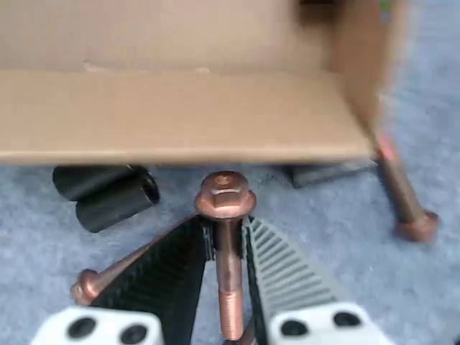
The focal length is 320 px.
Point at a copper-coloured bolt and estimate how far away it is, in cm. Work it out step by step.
Position in the image: (417, 226)
Edges: (378, 162), (428, 240)
Size in the image = √((428 − 378)² + (240 − 162)²) = 93 px
Actual size ≈ 4.7 cm
Distance from the camera = focal length × actual size ÷ size in the image = 320 × 4.7 ÷ 93 = 16.2 cm
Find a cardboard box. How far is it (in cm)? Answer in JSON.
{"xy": [113, 80], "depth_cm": 13.1}
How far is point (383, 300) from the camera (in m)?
0.185
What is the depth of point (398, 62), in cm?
14.0
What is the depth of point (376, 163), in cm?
15.4
